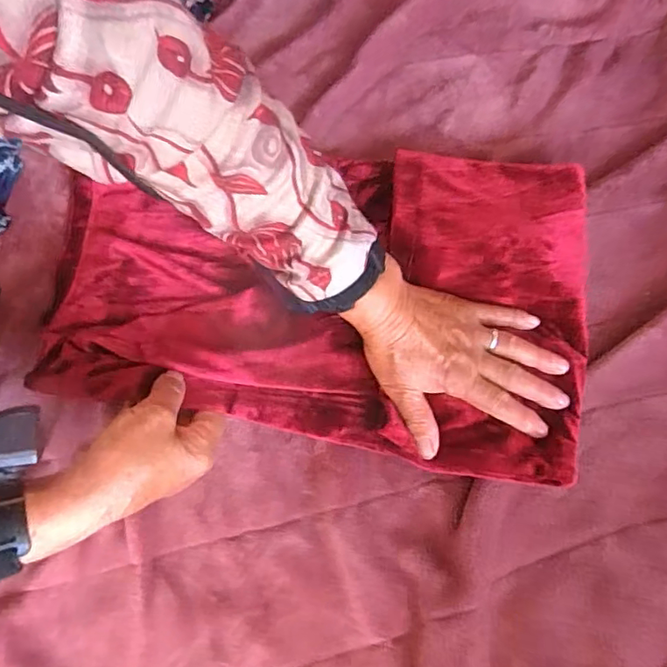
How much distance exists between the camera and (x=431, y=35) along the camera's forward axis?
1.748ft

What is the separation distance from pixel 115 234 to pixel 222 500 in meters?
0.239

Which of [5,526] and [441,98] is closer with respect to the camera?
[5,526]

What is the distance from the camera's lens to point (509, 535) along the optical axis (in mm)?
420

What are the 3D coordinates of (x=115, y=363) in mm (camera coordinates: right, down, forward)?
(-167, 23, 417)

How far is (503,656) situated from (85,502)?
310mm

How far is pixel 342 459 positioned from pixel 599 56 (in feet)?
1.506

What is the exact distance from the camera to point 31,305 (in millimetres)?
464

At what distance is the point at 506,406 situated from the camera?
0.425 meters

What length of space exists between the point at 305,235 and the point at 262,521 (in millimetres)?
225

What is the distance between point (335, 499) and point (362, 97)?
364mm

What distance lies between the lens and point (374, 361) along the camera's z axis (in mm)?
428

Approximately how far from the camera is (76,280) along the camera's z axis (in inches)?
17.70

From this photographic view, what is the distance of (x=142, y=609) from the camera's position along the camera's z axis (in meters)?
0.408

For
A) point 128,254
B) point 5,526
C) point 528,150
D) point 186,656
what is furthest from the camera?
point 528,150

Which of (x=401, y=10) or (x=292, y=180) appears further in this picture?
(x=401, y=10)

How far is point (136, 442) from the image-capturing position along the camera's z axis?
1.131 feet

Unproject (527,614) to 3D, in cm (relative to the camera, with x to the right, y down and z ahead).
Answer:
(14.4, 20.8, 40.4)

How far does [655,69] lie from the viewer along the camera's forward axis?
1.738 feet

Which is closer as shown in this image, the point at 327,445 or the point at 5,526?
the point at 5,526

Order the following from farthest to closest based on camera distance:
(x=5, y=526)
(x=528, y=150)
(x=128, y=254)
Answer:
(x=528, y=150) → (x=128, y=254) → (x=5, y=526)

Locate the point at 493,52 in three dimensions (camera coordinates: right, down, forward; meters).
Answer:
(0.156, -0.275, 0.534)

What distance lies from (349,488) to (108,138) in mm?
295
